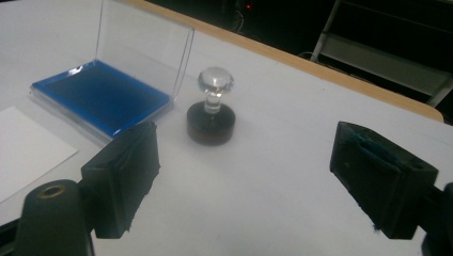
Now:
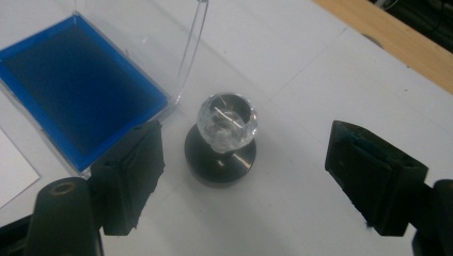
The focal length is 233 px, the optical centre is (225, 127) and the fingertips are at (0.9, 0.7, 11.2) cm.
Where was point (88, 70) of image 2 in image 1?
[108, 87]
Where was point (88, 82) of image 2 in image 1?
[109, 93]
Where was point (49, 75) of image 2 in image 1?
[81, 91]
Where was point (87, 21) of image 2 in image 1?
[103, 63]
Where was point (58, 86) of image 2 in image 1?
[88, 96]
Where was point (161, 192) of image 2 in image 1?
[171, 152]
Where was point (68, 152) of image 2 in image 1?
[103, 127]
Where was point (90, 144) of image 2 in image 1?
[117, 123]
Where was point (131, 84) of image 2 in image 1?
[141, 92]
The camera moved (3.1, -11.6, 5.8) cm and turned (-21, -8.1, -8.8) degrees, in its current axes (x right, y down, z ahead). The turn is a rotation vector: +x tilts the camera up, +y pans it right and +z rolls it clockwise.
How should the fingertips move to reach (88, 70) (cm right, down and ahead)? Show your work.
Same point in image 1: (108, 87)
Lens distortion: small
Corrected for the turn = (108, 87) rotated by (21, 8.1, 8.8) degrees = (147, -23)
Disparity in y = -23 - 70 = -93 px
Pixels from centre = -23 - 127 = -150 px
Depth = (focal length * move down - pixels from centre * move ahead) / disparity = (233 * (-11.6) - (-150) * 5.8) / (-93) = (-2702.8 - (-870)) / (-93) = -1832.8 / (-93) = 19.7 cm
Right of the camera ≈ -11.8 cm
Down from the camera ≈ -4.9 cm
From the fingertips = (right, down, depth) - fingertips = (-11.8, -4.9, 19.7) - (0.9, 0.7, 11.2) = (-12.7, -5.6, 8.5) cm
Would the fingertips close on that exact spot? no
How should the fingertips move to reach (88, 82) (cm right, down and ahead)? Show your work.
Same point in image 1: (109, 93)
Lens distortion: small
Corrected for the turn = (109, 93) rotated by (21, 8.1, 8.8) degrees = (148, -16)
Disparity in y = -16 - 82 = -98 px
Pixels from centre = -16 - 127 = -143 px
Depth = (focal length * move down - pixels from centre * move ahead) / disparity = (233 * (-11.6) - (-143) * 5.8) / (-98) = (-2702.8 - (-829.4)) / (-98) = -1873.4 / (-98) = 19.1 cm
Right of the camera ≈ -11.4 cm
Down from the camera ≈ -3.7 cm
From the fingertips = (right, down, depth) - fingertips = (-11.4, -3.7, 19.1) - (0.9, 0.7, 11.2) = (-12.3, -4.4, 7.9) cm
Would the fingertips close on that exact spot? no
